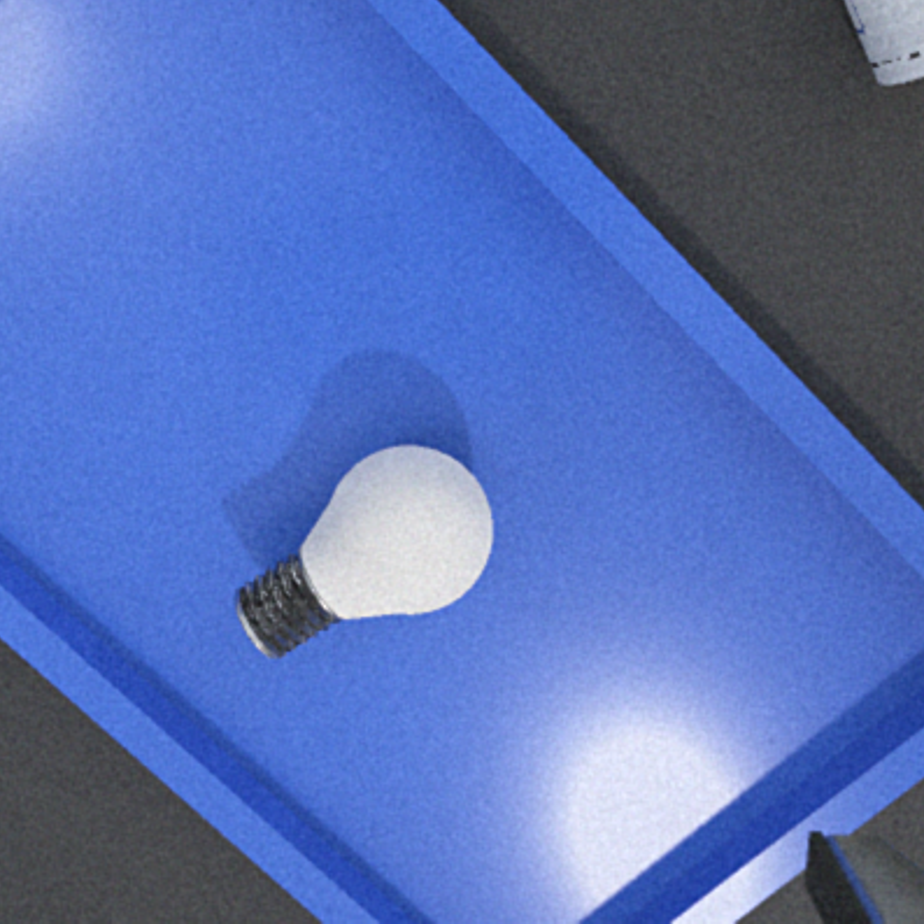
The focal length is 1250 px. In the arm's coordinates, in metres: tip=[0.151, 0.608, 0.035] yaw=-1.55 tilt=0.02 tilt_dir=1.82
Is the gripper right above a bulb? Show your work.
Bulb: pixel (375, 550)
Going straight down, the gripper lands at: (397, 535)
Error right in the image ≈ -0.003 m
Error up in the image ≈ -0.003 m
Image right, in the arm's axes = (cos(yaw), sin(yaw)) = (cos(-1.55), sin(-1.55)) = (0.021, -1.000)
Image up, in the arm's axes = (-sin(yaw), cos(yaw)) = (1.000, 0.021)
Move = error right * image right + error up * image up = -0.003 * (0.021, -1.000) + (-0.003) * (1.000, 0.021) = (-0.003, 0.003) m
Target = tip + move = (0.151, 0.608) + (-0.003, 0.003) = (0.148, 0.611) m
Length of the move = sqrt((-0.003)^2 + 0.003^2) = 0.004 m
Lined up (within 0.02 m)? 0.004 < 0.02, so yes
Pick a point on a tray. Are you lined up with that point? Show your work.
Tray: pixel (273, 289)
Going straight down, the gripper lands at: (397, 535)
Error right in the image ≈ -0.021 m
Error up in the image ≈ 0.032 m
Image right, in the arm's axes = (cos(yaw), sin(yaw)) = (cos(-1.55), sin(-1.55)) = (0.021, -1.000)
Image up, in the arm's axes = (-sin(yaw), cos(yaw)) = (1.000, 0.021)
Move = error right * image right + error up * image up = -0.021 * (0.021, -1.000) + 0.032 * (1.000, 0.021) = (0.032, 0.022) m
Target = tip + move = (0.151, 0.608) + (0.032, 0.022) = (0.183, 0.630) m
Length of the move = sqrt(0.032^2 + 0.022^2) = 0.039 m
Lined up (within 0.02 m)? 0.039 >= 0.02, so no
